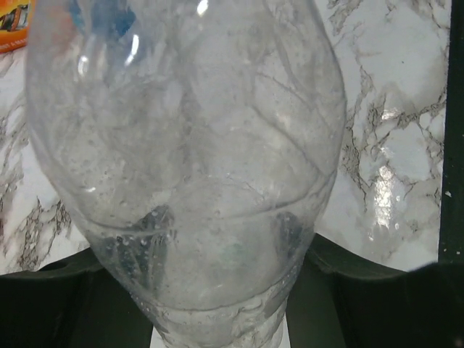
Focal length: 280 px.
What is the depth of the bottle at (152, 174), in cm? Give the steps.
Real span ≈ 33.3 cm
Edges: (46, 174), (336, 174)
Span in pixels = 336 − 46 = 290 px
Distance from the camera = focal length × real span / span in pixels = 280 × 33.3 / 290 = 32.2 cm
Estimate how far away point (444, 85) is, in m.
0.279
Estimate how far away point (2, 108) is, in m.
0.398
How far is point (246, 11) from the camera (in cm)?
35.0
